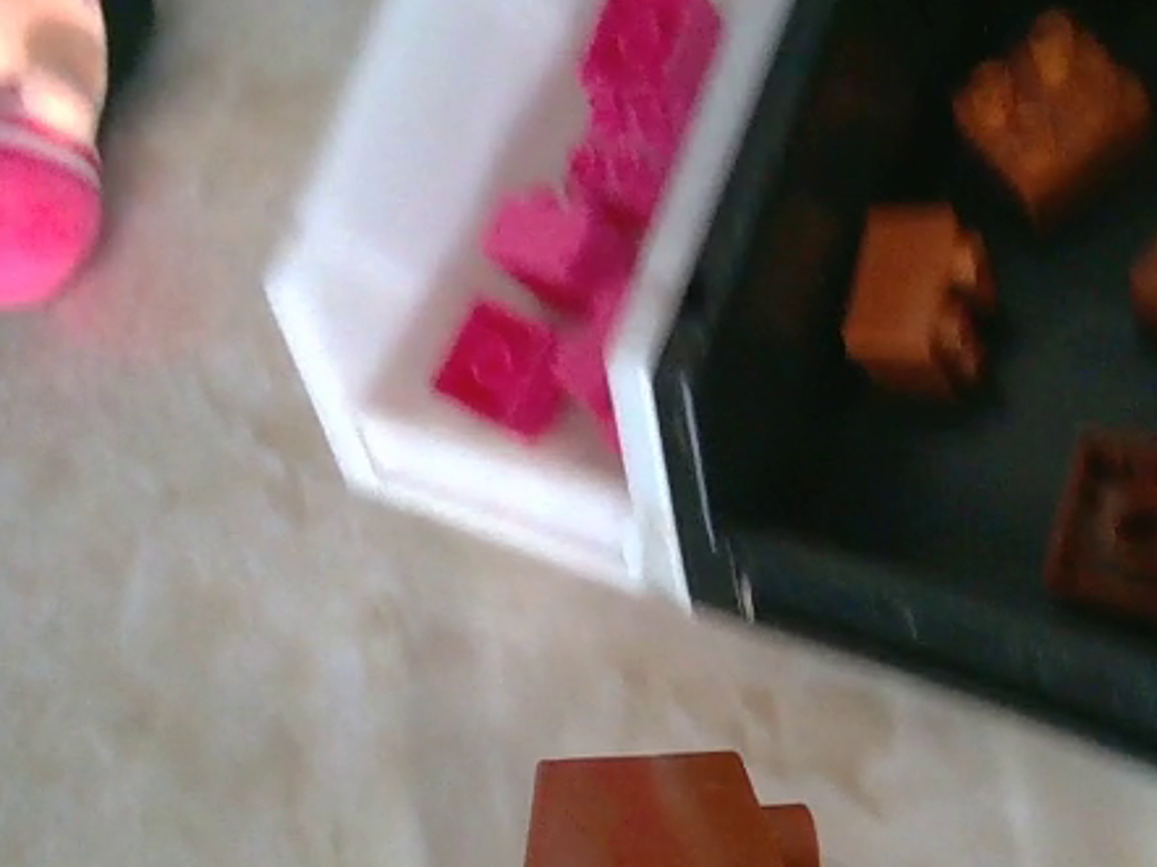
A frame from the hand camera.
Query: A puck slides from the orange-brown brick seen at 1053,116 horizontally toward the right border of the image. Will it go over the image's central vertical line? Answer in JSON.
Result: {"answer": "no"}
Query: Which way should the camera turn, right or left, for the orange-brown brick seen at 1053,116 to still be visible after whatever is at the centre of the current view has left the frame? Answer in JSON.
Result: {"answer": "right"}
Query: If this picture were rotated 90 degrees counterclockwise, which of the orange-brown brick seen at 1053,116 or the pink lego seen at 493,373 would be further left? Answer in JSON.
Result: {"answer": "the orange-brown brick"}
